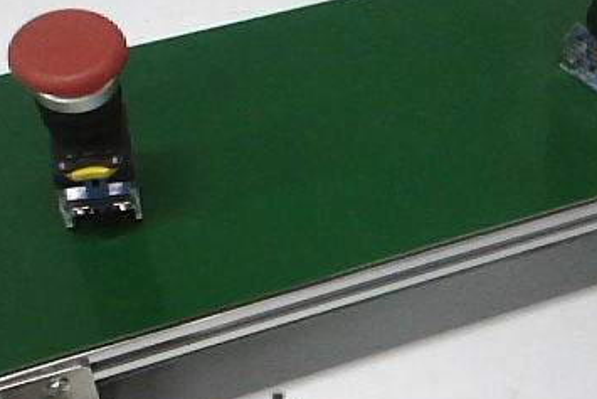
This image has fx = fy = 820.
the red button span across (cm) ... 3.6
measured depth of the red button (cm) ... 26.0
